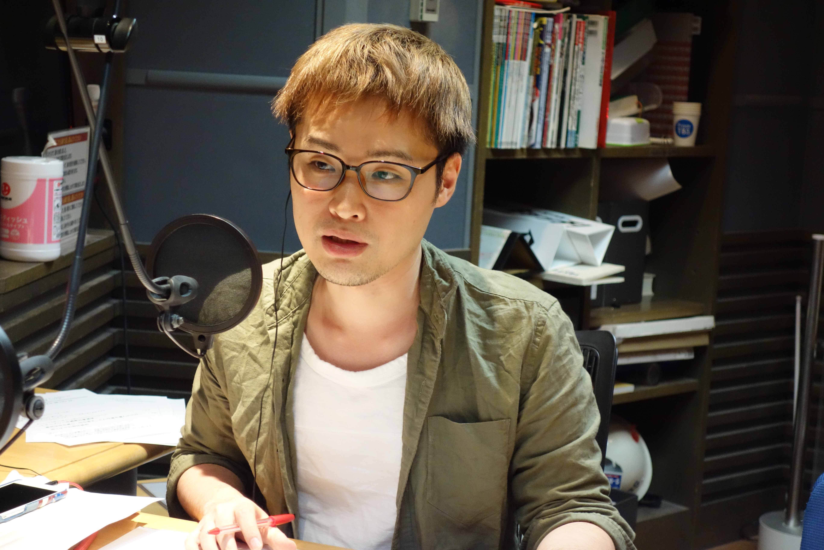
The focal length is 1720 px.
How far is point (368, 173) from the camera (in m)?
1.67
